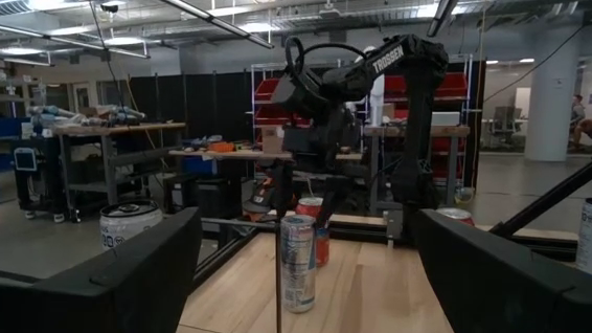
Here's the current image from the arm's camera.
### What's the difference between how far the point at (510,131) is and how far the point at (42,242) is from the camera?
Something like 191 centimetres.

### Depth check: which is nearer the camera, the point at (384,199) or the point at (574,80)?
Looks like the point at (384,199).

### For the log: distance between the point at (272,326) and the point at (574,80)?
~572 centimetres

